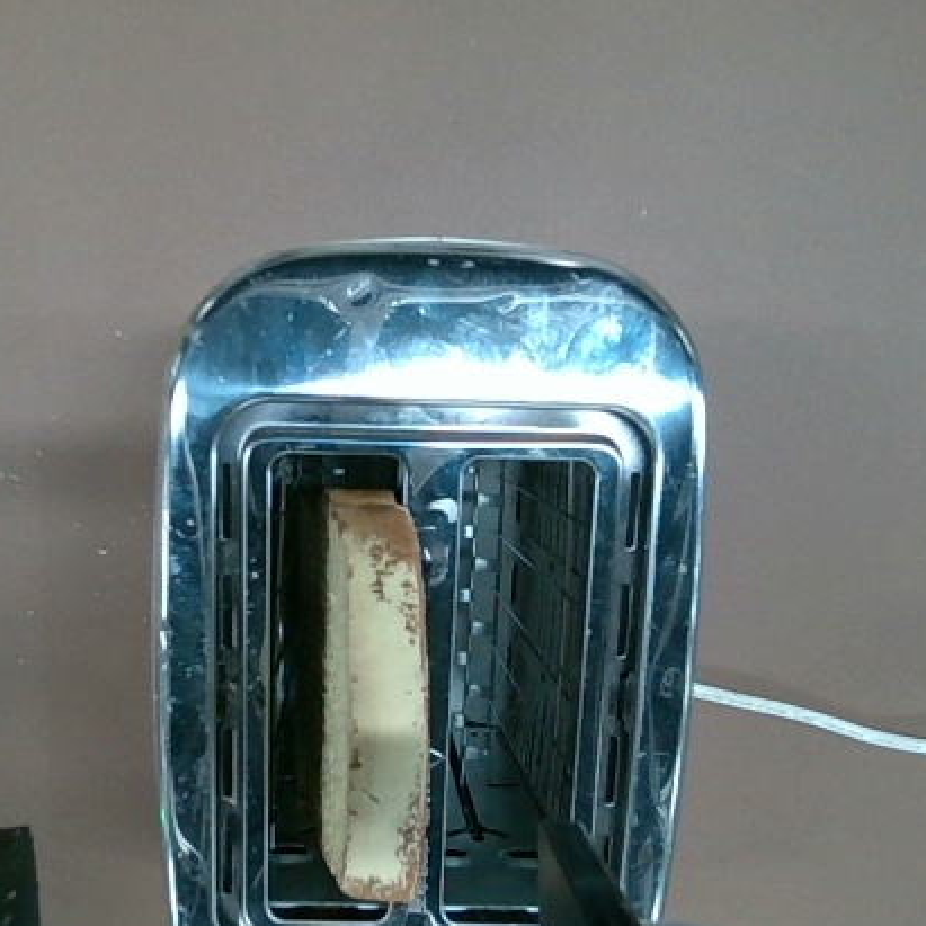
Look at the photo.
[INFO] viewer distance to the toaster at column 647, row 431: 234mm
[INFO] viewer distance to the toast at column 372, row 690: 198mm
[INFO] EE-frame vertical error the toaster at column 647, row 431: Up 76mm
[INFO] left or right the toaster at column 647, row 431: Right
